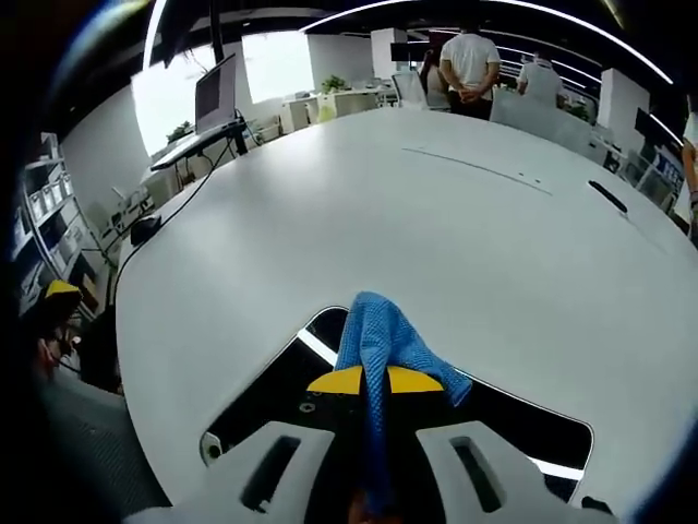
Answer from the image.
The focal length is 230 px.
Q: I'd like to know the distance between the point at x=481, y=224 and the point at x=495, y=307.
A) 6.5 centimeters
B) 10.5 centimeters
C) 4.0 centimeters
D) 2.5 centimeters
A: B
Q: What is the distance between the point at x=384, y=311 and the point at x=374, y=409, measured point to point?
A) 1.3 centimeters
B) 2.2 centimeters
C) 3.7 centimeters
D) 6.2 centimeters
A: D
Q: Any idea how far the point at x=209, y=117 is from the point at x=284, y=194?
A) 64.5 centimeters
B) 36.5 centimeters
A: A
